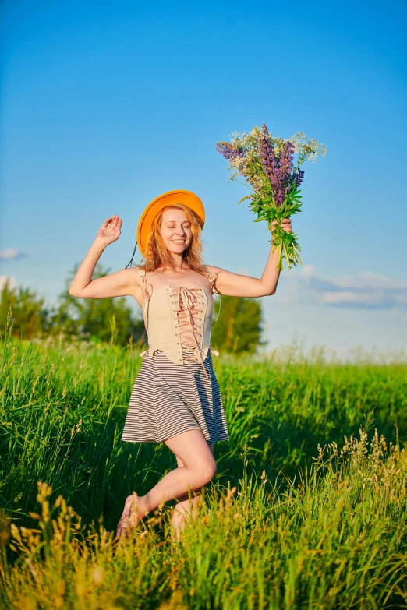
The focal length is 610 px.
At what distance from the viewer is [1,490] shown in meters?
3.63

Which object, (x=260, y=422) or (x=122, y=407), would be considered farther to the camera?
(x=260, y=422)

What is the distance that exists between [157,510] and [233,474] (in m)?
2.49

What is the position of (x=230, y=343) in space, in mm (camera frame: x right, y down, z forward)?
(1577, 2240, 35688)

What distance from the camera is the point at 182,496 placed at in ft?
12.6

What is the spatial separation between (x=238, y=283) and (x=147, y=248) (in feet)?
2.21

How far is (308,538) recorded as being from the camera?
2.93 meters

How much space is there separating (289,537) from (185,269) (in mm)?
1877

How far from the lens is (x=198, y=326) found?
153 inches

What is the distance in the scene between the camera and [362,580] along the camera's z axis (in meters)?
2.64

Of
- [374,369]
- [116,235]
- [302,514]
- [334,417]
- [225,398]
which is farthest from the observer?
[374,369]

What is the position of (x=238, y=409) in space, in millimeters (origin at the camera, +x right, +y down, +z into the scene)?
(367, 1104, 6434)

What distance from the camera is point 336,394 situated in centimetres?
870

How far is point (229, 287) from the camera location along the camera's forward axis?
4215 mm

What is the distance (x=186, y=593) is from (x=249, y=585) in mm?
267

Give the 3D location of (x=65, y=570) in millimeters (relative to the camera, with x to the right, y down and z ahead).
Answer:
(-576, 1113, 2549)

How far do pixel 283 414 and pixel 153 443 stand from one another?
103 inches

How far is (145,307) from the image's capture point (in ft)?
13.0

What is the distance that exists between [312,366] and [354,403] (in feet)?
3.43

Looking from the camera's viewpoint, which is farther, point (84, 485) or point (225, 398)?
point (225, 398)

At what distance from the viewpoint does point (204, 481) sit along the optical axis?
3412mm

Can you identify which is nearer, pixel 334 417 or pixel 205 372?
pixel 205 372

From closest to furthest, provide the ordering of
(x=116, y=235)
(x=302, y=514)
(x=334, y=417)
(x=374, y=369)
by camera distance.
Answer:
(x=302, y=514) → (x=116, y=235) → (x=334, y=417) → (x=374, y=369)
